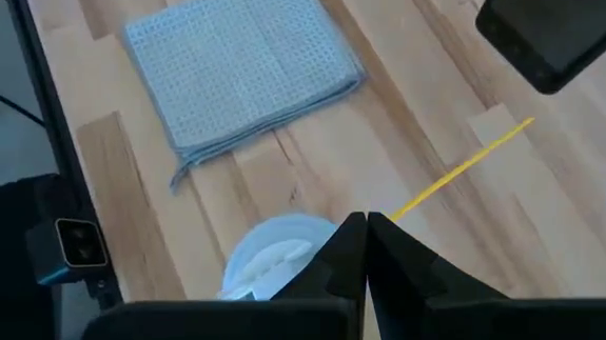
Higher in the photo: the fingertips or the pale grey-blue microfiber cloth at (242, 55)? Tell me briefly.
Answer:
In the photo, the pale grey-blue microfiber cloth at (242, 55) appears higher than the fingertips.
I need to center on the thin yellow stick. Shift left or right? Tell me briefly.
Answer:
For the thin yellow stick, it's right.
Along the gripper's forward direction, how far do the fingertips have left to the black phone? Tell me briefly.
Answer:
10.1 centimetres forward.
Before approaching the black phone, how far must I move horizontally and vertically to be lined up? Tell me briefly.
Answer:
Slide 10.4 centimetres right and 6.6 centimetres up.
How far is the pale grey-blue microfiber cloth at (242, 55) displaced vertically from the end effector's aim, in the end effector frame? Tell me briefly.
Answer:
Shift 4.4 centimetres up to line up.
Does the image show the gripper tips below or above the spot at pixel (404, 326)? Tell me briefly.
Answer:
In the image, the gripper tips are above the spot at pixel (404, 326).
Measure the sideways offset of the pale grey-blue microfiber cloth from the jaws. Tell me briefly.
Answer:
Roughly 10.5 centimetres left.
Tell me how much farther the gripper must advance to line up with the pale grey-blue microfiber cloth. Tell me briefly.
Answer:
27.7 centimetres forward.
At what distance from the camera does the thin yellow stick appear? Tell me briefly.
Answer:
Around 32.4 centimetres.
